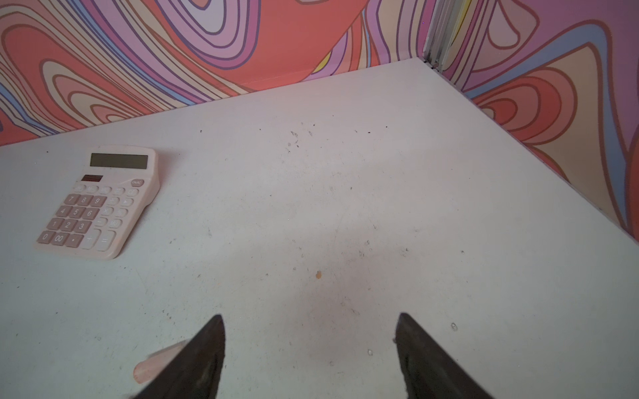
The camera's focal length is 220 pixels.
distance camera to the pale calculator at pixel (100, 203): 29.1 centimeters.
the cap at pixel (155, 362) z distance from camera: 19.8 centimeters.
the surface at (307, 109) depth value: 40.9 centimeters.
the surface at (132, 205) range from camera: 28.6 centimeters.
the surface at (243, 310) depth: 22.2 centimeters.
